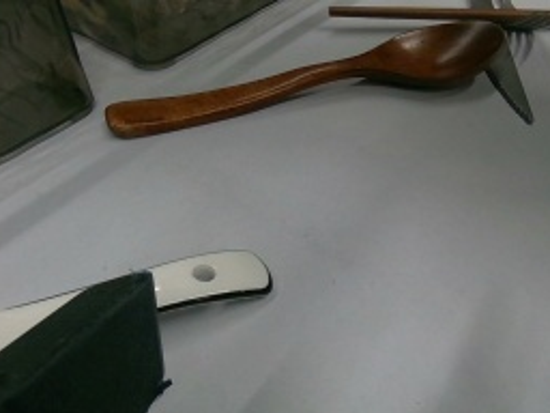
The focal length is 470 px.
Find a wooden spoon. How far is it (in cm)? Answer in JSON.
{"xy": [435, 57], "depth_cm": 21.1}
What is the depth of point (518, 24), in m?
0.263
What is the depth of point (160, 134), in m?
0.180
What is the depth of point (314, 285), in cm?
14.7
